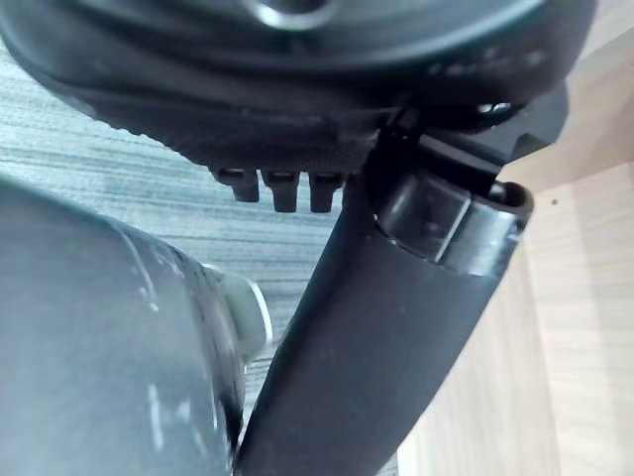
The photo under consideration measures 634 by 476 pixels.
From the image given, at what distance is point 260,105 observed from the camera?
4.9 centimetres

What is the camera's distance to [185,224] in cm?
43.6

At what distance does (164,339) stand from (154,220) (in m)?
0.399

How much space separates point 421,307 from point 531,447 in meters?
0.736

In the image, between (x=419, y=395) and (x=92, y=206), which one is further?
(x=92, y=206)

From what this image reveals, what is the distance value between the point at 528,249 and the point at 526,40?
747mm

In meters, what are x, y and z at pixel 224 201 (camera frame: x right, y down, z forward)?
(-0.163, -0.083, 0.467)

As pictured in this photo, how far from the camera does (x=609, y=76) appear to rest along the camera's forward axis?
0.298 meters

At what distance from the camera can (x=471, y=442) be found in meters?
0.515

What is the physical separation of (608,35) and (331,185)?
33.1cm

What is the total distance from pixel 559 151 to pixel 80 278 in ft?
1.927

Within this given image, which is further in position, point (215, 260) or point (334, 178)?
point (215, 260)

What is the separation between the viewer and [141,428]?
0.206 ft

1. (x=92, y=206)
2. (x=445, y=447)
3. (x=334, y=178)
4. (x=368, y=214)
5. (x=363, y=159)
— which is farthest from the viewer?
(x=445, y=447)

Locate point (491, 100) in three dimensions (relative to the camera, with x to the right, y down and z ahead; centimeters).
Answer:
(2.7, -2.5, 4.7)

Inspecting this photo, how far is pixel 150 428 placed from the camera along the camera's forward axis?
0.065 metres

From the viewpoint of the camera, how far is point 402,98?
0.046m

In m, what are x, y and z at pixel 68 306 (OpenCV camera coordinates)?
(-0.071, 0.014, 0.082)

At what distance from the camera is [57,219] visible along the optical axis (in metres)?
0.066

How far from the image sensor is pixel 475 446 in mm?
517

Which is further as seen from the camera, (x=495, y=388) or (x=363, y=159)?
(x=495, y=388)

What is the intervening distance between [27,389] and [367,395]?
0.197ft

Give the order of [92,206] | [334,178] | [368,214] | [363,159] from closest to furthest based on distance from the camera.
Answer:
[368,214]
[363,159]
[334,178]
[92,206]
